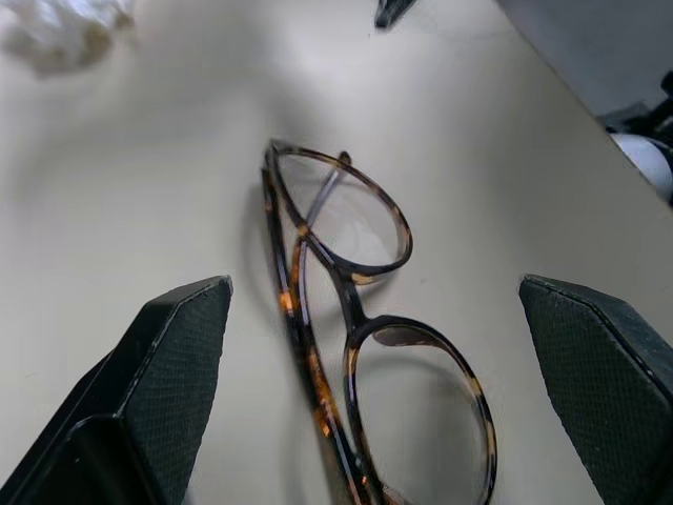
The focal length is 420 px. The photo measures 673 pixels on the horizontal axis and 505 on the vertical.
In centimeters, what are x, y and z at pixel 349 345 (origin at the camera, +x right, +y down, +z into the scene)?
(0.3, 2.8, 12.5)

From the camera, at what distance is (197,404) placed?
80 mm

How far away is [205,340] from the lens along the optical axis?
0.085 metres

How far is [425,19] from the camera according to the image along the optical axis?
20.6 centimetres

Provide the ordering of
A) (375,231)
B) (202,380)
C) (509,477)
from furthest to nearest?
(375,231), (509,477), (202,380)

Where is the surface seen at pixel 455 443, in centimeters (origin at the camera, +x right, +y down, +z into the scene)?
(3.2, 5.2, 11.2)

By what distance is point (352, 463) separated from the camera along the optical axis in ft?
0.359

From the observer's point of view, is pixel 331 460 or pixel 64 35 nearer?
pixel 331 460

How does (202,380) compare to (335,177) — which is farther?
(335,177)

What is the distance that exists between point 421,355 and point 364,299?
0.081 feet

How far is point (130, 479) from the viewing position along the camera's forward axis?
58mm

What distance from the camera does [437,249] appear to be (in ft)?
0.467

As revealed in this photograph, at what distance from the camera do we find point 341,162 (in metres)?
0.161

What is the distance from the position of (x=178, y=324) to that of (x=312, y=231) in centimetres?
7.9

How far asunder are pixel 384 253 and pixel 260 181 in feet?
0.179

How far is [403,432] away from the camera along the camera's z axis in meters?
0.114

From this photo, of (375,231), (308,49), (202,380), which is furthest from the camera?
(308,49)

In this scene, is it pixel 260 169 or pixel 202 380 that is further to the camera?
pixel 260 169

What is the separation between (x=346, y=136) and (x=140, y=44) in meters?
0.113

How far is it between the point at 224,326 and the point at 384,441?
0.054 meters

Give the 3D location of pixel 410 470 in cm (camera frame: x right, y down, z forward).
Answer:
(1.9, 5.8, 11.0)

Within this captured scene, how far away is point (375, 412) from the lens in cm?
11.7

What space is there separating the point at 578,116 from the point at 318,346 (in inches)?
5.91
